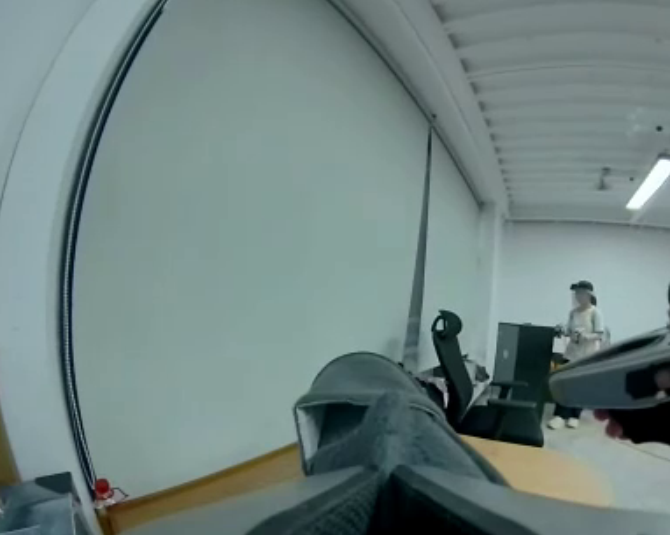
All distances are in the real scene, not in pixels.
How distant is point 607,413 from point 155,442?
851mm

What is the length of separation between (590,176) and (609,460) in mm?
3215

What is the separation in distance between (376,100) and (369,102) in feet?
0.30

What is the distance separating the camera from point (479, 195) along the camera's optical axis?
3106 millimetres

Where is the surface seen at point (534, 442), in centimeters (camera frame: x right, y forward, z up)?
(98.6, 88.4, -84.3)

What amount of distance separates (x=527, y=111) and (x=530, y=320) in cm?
284.3

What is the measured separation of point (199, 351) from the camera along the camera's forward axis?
666 millimetres

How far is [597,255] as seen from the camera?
288.7 centimetres

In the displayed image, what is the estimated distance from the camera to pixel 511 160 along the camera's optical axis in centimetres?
269.6

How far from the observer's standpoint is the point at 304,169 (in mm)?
1009

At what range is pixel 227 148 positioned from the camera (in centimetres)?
77.1

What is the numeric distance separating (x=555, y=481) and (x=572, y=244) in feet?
13.07

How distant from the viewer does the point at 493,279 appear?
298.8 cm

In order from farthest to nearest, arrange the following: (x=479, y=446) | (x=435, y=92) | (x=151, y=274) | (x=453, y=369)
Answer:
1. (x=435, y=92)
2. (x=453, y=369)
3. (x=479, y=446)
4. (x=151, y=274)

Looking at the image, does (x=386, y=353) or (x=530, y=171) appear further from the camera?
(x=530, y=171)

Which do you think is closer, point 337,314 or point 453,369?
point 337,314

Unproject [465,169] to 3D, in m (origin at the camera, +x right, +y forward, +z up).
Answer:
(1.333, 2.603, 1.100)

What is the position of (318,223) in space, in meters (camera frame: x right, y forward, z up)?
(-0.066, 1.059, 0.172)

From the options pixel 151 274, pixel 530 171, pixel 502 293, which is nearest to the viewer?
pixel 151 274

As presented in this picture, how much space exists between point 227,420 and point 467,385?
139.9 cm

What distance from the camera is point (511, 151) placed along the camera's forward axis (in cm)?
254.4

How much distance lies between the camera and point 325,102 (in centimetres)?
110.6
